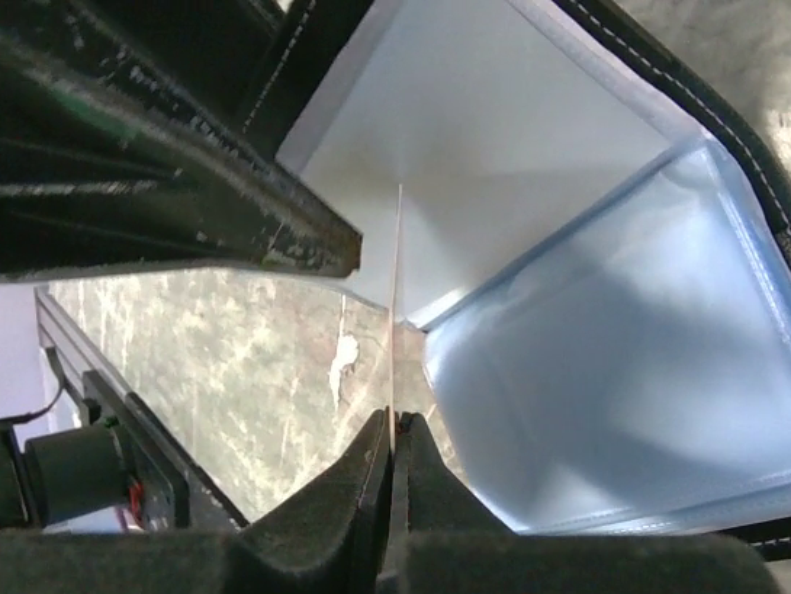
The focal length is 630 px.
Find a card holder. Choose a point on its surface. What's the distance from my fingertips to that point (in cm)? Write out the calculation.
Where the fingertips would meet: pixel (397, 424), depth: about 14.9 cm
Card holder: pixel (669, 400), depth: about 13.7 cm
Forward = object depth - fingertip depth = 13.7 - 14.9 = -1.2 cm
Right of the fingertips: about 6.0 cm
Down from the fingertips: about -0.7 cm
Straight-line distance = sqrt(forward^2 + right^2 + down^2) = sqrt((-1.2)^2 + 6.0^2 + (-0.7)^2) = 6.2 cm
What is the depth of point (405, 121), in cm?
12.7
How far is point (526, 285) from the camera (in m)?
0.16
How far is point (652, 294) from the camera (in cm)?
13.6
